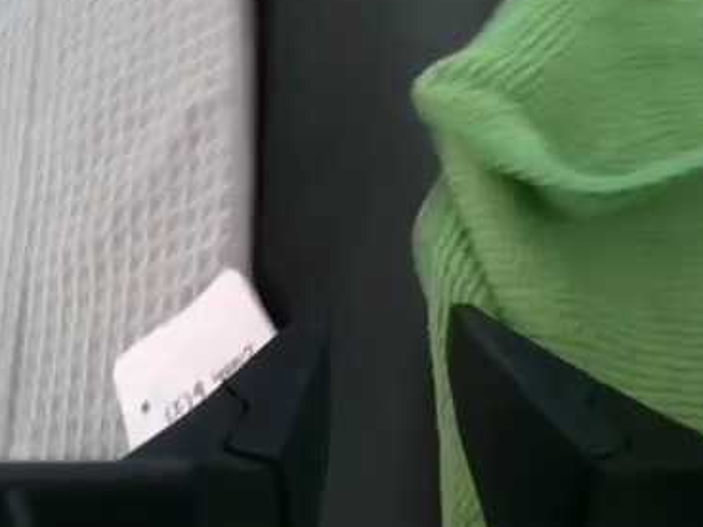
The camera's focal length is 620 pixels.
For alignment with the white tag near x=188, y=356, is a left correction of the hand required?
Yes.
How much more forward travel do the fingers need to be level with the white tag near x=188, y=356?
~4.2 centimeters.
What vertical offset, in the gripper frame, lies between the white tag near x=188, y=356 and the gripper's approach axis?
Down by 3.0 centimeters.
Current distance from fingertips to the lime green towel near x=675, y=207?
~5.6 centimeters.
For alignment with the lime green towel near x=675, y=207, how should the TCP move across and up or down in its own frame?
Right by 5.1 centimeters; up by 2.1 centimeters.
